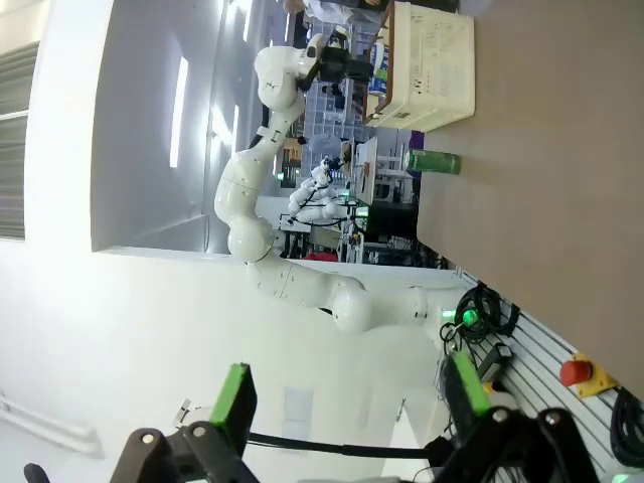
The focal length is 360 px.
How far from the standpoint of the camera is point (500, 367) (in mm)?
731

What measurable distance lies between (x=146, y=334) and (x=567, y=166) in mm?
2258

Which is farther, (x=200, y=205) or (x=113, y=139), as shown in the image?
(x=200, y=205)

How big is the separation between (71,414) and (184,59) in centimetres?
328.7

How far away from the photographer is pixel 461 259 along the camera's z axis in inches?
31.02

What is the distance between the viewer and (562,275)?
0.422m

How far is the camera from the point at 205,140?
3.891m

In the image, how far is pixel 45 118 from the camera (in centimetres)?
177.7

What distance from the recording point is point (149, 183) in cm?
268.4

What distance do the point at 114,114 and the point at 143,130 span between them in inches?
17.54

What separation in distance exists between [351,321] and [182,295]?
1373 millimetres

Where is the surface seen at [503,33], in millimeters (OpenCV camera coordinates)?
(362, -422, 560)

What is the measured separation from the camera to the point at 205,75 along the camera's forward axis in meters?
3.572

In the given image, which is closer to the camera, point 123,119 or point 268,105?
point 268,105

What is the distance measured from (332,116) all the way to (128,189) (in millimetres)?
4579

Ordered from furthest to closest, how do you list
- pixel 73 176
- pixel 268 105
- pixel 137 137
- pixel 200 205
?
1. pixel 200 205
2. pixel 137 137
3. pixel 73 176
4. pixel 268 105

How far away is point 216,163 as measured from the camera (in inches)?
170.58

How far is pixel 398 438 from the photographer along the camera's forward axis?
1.137 meters

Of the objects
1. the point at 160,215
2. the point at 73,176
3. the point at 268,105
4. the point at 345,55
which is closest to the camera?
the point at 345,55

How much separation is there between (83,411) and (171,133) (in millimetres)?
2503

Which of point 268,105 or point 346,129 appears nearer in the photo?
point 268,105

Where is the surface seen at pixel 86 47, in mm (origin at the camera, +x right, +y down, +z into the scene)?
(-1479, -1266, 1697)

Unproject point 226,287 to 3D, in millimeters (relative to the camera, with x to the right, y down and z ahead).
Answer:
(-519, 220, 1967)
